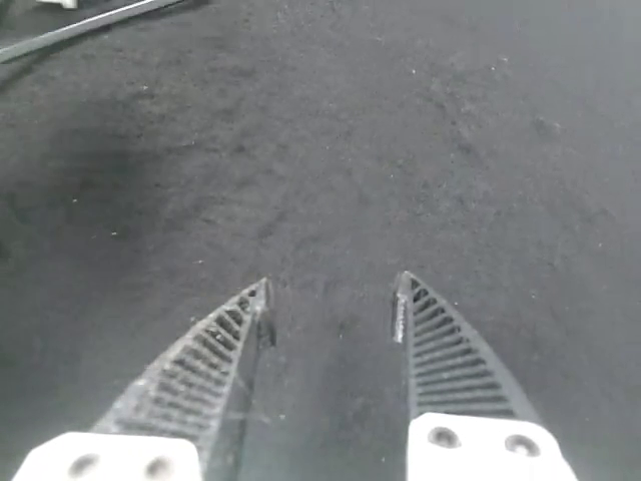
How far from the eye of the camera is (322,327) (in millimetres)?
176

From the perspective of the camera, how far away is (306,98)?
213 millimetres

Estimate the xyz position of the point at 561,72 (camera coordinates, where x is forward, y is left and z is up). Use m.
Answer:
(0.254, -0.137, 0.090)

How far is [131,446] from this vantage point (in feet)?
0.244

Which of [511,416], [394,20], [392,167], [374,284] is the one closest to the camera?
[511,416]

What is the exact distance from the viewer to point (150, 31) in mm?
208

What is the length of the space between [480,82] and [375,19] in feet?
0.211

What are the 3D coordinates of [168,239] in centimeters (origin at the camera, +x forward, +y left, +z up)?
(17.6, 5.6, -0.2)

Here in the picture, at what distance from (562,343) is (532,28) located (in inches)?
7.03

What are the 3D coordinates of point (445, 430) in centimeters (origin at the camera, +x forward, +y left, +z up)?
(7.8, -2.2, -3.3)

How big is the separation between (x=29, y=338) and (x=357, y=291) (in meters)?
0.118

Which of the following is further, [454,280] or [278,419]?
[454,280]

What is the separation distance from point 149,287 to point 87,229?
0.032m

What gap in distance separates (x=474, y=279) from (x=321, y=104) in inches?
4.14

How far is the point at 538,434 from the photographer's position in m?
0.077

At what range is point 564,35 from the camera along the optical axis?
26.6 centimetres

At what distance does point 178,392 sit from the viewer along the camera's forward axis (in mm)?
89

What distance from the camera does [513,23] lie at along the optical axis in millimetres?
261

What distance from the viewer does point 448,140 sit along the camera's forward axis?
0.725 feet

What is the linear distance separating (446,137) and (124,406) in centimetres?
18.6

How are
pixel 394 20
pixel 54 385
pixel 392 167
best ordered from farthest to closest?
pixel 394 20 > pixel 392 167 > pixel 54 385

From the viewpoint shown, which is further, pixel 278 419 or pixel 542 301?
pixel 542 301

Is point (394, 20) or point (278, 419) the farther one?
point (394, 20)
